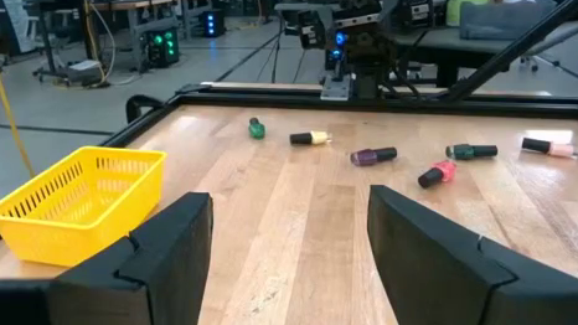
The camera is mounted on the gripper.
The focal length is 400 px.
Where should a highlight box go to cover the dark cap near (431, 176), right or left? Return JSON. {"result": "right"}
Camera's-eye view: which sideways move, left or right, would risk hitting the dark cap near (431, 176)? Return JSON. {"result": "right"}
